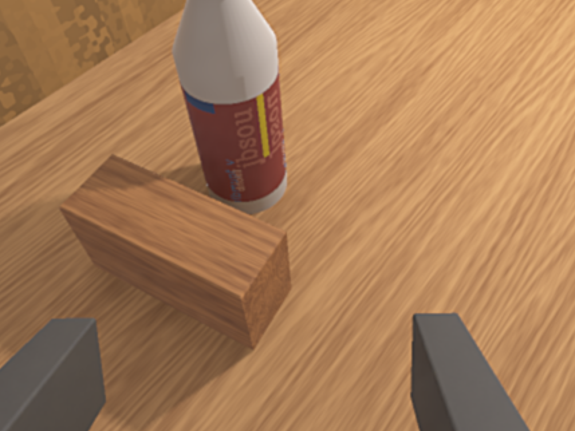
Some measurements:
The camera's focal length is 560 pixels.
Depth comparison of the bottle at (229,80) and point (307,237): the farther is point (307,237).
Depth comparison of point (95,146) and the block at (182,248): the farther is point (95,146).
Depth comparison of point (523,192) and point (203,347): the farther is point (523,192).
